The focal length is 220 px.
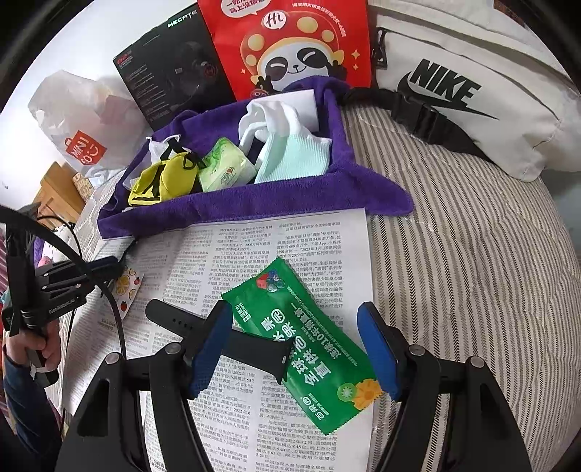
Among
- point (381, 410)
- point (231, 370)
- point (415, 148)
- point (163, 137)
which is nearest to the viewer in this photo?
point (381, 410)

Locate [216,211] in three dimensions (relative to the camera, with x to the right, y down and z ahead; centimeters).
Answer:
(-7.2, -3.2, 19.3)

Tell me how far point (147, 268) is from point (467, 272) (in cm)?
30.1

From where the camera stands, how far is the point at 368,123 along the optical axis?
0.254m

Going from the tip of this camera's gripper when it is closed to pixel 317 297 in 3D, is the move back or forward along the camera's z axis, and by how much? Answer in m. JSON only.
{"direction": "forward", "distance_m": 0.021}

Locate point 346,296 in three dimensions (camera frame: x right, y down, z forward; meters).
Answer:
(0.035, 0.034, 0.146)

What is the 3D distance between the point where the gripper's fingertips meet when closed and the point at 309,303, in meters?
0.021

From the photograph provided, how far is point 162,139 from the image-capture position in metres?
0.307

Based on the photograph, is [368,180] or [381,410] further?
[368,180]

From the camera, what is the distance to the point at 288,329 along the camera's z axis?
0.142 meters

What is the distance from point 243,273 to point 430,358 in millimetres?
143

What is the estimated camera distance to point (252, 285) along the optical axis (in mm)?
165

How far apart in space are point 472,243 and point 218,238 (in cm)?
22.7

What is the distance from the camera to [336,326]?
0.137m

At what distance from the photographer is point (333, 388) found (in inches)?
4.58

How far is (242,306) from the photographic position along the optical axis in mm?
157

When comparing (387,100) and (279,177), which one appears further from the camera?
(387,100)

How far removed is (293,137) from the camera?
19.7 cm

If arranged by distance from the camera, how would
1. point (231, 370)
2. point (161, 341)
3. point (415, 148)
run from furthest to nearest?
point (415, 148) → point (161, 341) → point (231, 370)

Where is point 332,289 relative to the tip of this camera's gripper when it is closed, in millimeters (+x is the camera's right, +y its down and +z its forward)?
(25, -7, 22)

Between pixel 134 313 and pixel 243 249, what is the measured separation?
0.139 m

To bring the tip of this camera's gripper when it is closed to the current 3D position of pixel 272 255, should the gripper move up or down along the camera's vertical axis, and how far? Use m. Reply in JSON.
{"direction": "up", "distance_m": 0.030}

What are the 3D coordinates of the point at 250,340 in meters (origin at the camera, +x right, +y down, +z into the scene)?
(-0.031, 0.064, 0.141)

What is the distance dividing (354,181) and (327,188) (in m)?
0.021

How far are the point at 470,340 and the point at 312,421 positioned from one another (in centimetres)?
12.1

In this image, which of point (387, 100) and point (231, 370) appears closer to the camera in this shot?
point (231, 370)

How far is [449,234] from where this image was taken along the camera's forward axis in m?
0.156
